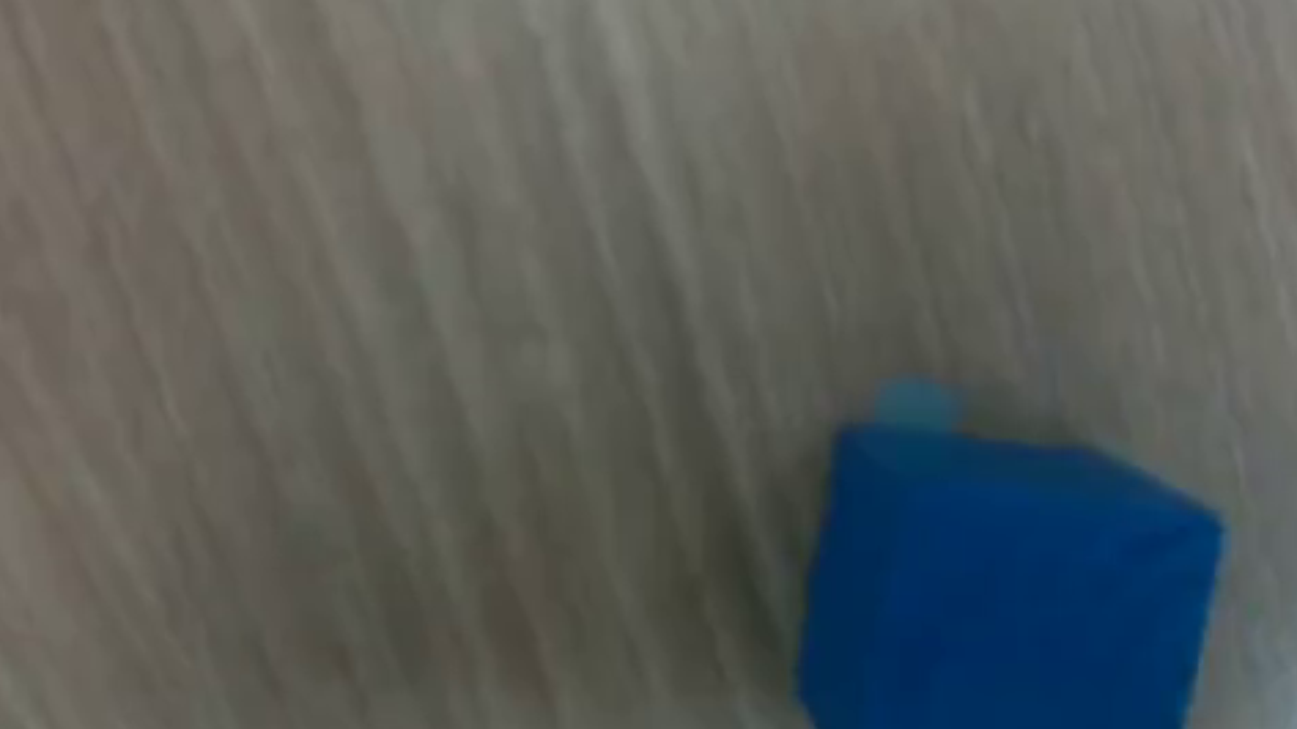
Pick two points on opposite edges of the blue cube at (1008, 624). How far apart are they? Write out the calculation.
Physical span ≈ 3.3 cm
Opposite edges: (810, 600), (1199, 648)
Span in pixels = √((1199 - 810)² + (648 - 600)²) = 392 px
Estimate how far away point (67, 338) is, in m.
0.140
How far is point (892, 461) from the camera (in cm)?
13.1
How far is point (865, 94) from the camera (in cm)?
14.0
